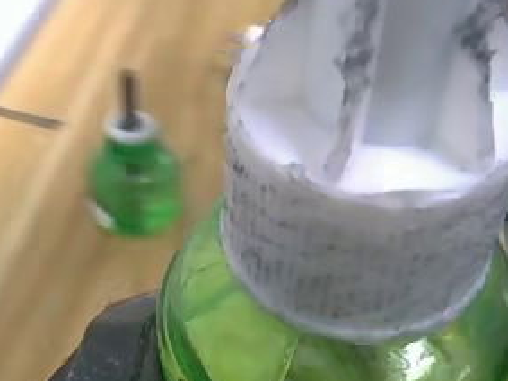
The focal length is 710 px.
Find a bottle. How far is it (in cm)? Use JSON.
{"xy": [135, 196], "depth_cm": 32.0}
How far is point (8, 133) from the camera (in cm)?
37.1
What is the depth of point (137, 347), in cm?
7.4
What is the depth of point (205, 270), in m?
0.071
